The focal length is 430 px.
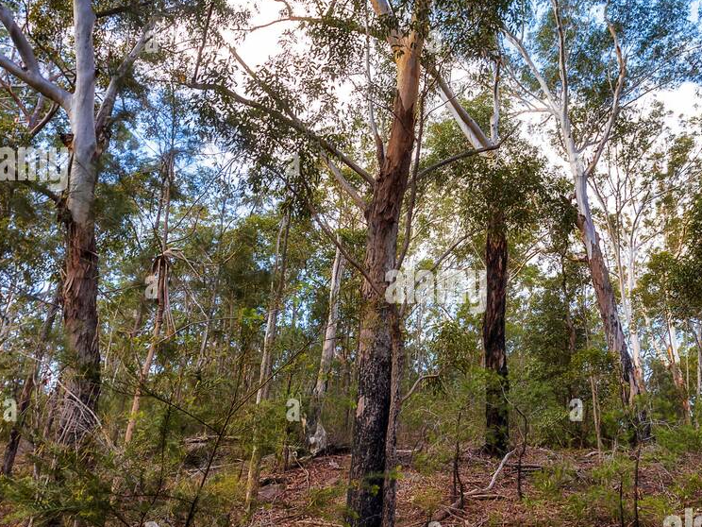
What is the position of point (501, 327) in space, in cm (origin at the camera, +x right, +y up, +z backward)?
(298, -126, -777)

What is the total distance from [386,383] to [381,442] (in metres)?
0.56

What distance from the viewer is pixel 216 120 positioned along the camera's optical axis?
222 inches

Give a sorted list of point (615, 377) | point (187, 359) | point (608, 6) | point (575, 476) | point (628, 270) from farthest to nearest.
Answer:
1. point (628, 270)
2. point (608, 6)
3. point (615, 377)
4. point (575, 476)
5. point (187, 359)

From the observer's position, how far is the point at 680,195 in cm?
1196

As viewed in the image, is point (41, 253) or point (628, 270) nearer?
point (41, 253)

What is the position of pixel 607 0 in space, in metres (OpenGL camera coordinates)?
(6.18, 6.08, -10.19)

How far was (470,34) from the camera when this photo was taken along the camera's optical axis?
527 cm

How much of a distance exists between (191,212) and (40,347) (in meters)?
7.26

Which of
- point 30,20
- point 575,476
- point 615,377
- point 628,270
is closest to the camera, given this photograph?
point 575,476

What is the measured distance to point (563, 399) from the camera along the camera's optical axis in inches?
387

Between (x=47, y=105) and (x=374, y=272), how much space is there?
27.9ft

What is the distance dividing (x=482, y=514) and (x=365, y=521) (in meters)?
1.66

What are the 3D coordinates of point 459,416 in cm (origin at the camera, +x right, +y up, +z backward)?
(140, -193, -496)

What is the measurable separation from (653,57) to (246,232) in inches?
411

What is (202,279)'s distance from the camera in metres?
6.18

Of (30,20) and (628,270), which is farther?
(628,270)

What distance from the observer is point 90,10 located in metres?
6.91

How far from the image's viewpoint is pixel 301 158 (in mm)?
5319

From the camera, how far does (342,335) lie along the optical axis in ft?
35.7

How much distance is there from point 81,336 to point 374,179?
3712 mm

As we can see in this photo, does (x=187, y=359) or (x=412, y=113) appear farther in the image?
(x=412, y=113)

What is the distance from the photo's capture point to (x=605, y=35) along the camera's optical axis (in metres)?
10.3
